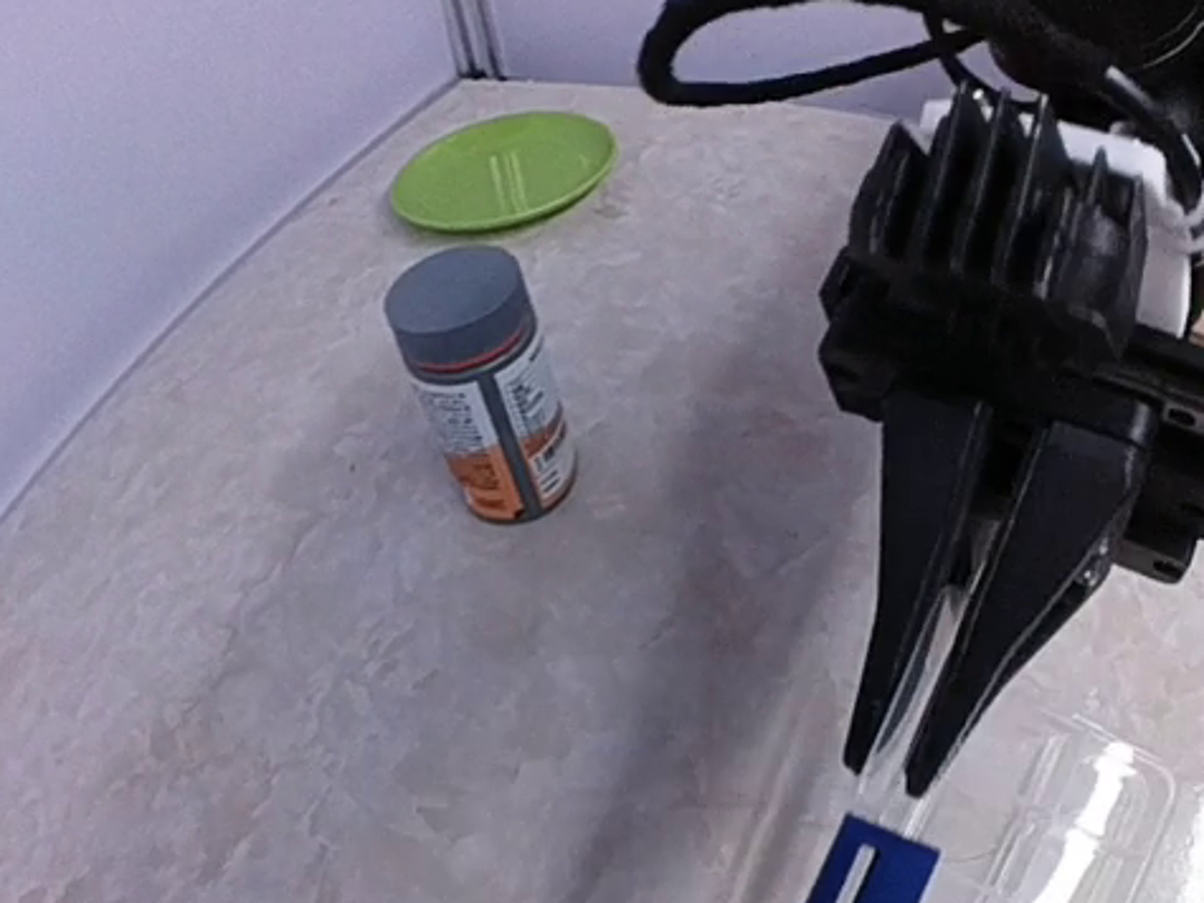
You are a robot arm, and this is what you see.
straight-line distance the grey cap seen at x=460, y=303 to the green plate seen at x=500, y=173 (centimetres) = 30
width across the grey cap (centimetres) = 5
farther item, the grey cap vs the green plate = green plate
